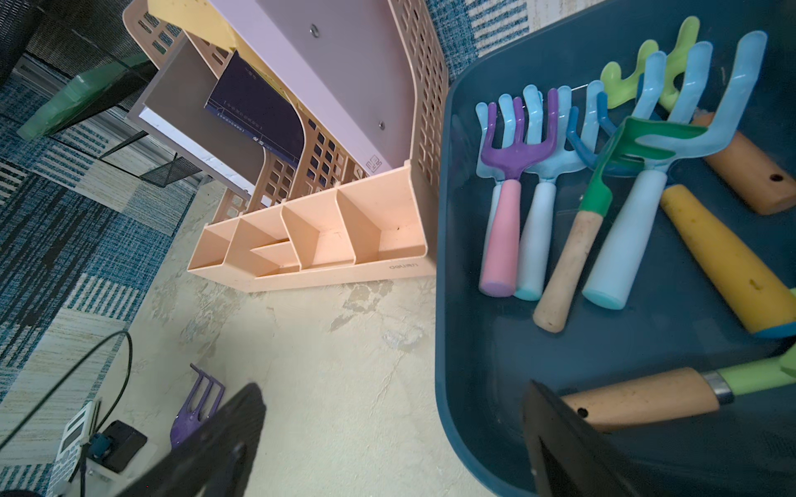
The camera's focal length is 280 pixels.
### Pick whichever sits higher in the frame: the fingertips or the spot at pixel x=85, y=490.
The fingertips

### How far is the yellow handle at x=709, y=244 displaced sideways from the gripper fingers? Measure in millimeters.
Right 206 mm

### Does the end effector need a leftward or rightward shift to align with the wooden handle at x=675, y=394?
Right

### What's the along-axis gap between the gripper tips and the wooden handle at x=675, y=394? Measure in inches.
1.9 in

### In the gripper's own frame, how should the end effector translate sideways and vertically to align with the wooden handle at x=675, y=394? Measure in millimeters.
Right 164 mm / down 57 mm

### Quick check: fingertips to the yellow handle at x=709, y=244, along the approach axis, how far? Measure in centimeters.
10.3 cm

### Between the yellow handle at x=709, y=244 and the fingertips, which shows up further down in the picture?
The fingertips

